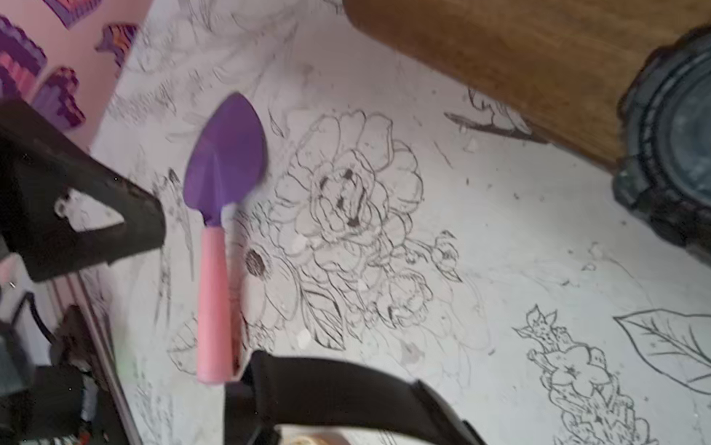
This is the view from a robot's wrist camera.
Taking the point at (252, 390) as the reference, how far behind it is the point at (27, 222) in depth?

The distance from the camera to the point at (27, 222) minus the distance to the point at (252, 390) comes out to 3.0 inches.

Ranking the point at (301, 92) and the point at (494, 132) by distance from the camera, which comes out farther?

Looking at the point at (301, 92) and the point at (494, 132), the one further back is the point at (301, 92).

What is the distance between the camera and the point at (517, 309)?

The camera's distance to the point at (517, 309) comes out to 9.6 inches.

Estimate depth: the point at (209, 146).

By my estimate, the point at (209, 146) is 14.3 inches from the camera.

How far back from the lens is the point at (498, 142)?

The camera's distance to the point at (498, 142) comes out to 10.3 inches.

